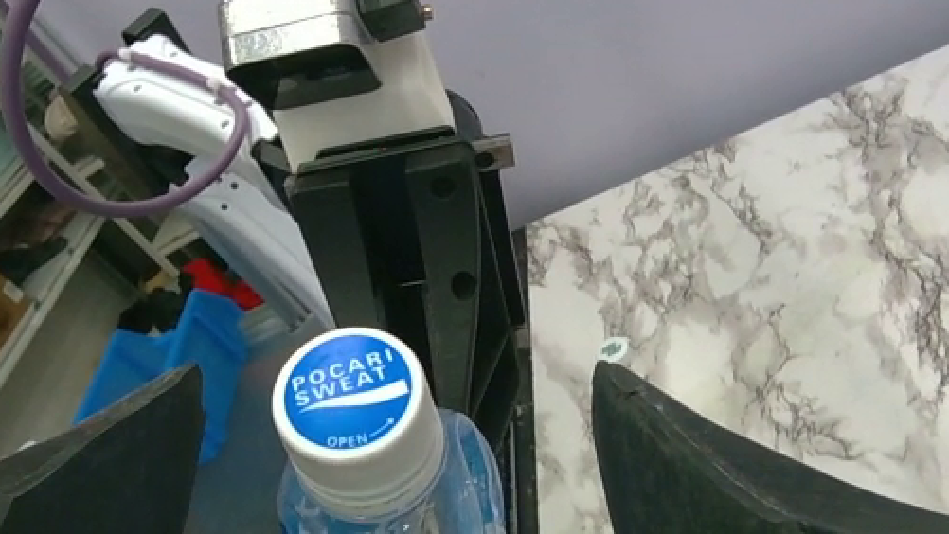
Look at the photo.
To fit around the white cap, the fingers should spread 3 centimetres.
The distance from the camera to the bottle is 14 centimetres.
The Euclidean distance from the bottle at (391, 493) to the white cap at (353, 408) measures 2 centimetres.
